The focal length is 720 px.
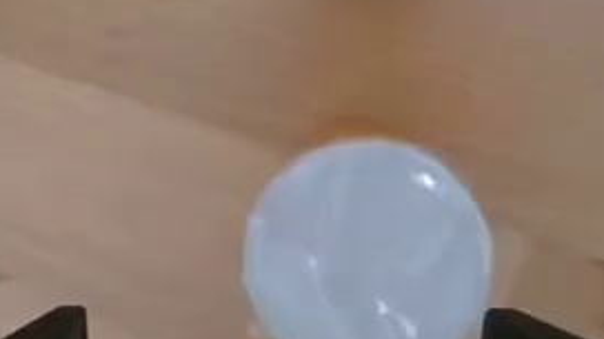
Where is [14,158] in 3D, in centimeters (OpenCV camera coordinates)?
(-8.3, -0.3, 19.9)

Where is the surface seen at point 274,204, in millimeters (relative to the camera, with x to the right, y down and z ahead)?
(-5, 7, 130)

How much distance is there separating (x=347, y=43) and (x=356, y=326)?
0.08 meters

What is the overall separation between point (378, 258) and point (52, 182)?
111 mm

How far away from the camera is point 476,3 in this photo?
186 millimetres

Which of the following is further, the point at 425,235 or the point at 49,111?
the point at 49,111

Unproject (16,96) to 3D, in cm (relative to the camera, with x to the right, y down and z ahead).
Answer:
(-8.1, -2.1, 19.6)

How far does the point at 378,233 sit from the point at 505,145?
0.245ft

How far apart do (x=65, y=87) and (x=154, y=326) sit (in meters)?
0.07

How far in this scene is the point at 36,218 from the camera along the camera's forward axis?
0.20 meters

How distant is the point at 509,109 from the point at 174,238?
95 mm

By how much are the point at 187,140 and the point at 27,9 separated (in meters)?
0.06

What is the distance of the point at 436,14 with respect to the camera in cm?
18.7

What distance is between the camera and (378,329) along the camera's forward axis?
0.437 feet

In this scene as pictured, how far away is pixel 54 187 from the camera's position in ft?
0.66

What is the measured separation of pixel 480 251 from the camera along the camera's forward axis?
0.13 metres

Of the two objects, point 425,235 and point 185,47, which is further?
point 185,47

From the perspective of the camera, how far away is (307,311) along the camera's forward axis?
0.13 m

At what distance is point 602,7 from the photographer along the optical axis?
18.4cm

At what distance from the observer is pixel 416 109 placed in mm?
191
